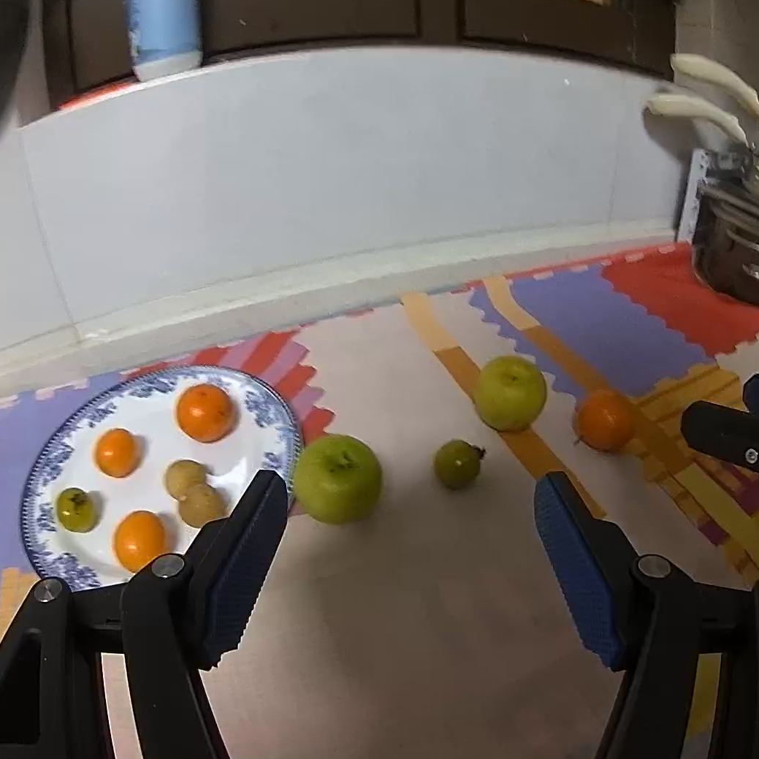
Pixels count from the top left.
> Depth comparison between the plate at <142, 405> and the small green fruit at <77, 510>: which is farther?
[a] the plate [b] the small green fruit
a
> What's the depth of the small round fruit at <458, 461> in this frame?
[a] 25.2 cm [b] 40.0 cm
a
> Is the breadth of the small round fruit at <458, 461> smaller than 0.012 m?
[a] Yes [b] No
b
